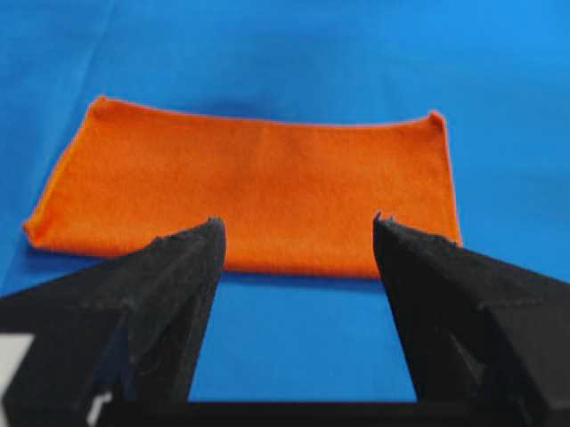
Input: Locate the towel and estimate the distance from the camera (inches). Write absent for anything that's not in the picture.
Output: <258, 191>, 16 inches
